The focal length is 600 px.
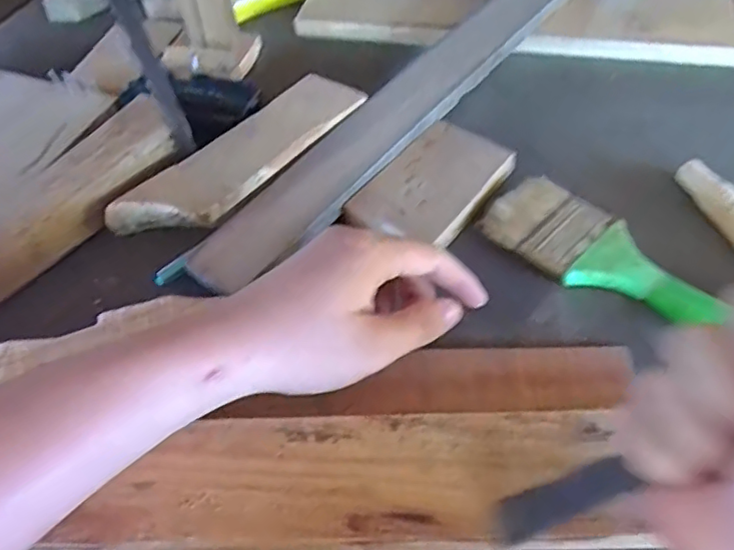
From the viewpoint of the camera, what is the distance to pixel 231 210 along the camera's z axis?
406 mm

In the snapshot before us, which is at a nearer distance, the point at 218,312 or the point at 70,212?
the point at 218,312

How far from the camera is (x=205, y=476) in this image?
28.7 cm

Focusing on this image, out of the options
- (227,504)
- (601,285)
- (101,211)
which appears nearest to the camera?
(227,504)

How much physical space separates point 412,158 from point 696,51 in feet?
0.875

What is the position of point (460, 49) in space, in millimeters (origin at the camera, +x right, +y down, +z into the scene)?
(75, -182, 480)

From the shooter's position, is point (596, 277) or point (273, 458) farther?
point (596, 277)

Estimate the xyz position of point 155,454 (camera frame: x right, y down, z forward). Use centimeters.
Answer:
(-10.3, 8.8, 29.2)

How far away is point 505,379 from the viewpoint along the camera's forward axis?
33.2 cm

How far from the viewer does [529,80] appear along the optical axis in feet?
1.566

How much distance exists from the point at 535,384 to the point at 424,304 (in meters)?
0.078

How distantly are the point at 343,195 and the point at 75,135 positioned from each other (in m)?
0.214

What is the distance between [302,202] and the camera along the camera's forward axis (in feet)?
1.331

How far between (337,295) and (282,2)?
1.250ft

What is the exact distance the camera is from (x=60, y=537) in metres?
0.271

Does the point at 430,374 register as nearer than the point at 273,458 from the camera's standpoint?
No

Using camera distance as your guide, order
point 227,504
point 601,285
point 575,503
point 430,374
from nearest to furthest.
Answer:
point 575,503, point 227,504, point 430,374, point 601,285

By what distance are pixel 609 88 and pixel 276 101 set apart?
0.265 metres

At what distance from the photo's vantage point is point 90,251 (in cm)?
40.8

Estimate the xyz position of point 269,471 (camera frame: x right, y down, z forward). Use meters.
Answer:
(-0.047, 0.095, 0.288)

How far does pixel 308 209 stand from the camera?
0.402 meters

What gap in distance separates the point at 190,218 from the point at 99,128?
4.31 inches

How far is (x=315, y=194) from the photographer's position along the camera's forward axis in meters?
0.407
